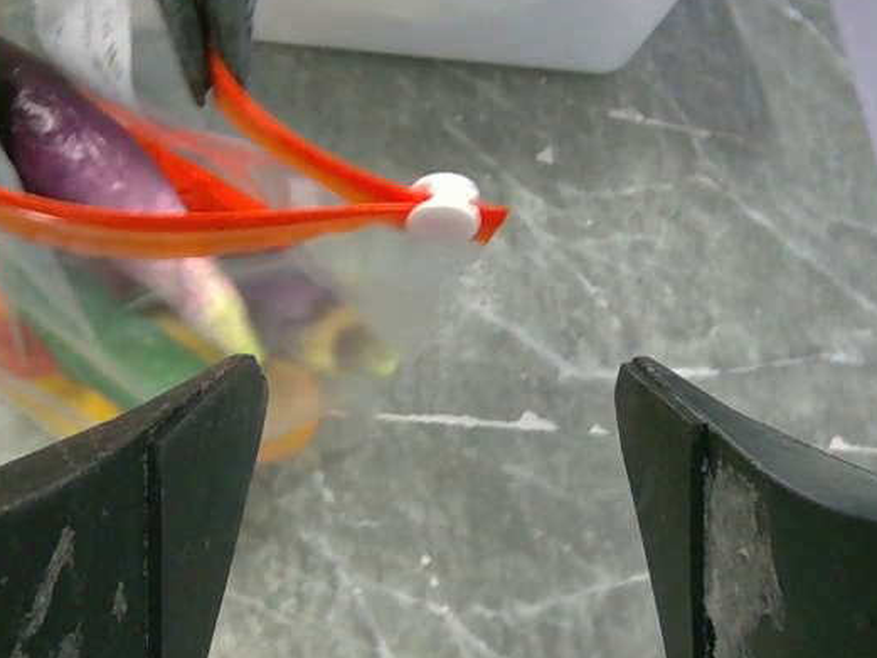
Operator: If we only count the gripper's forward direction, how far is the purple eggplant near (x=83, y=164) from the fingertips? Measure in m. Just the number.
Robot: 0.089
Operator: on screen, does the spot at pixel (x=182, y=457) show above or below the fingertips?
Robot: below
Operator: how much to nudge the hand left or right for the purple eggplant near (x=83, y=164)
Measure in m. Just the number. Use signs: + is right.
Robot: -0.112
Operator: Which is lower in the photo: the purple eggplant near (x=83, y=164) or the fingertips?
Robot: the fingertips
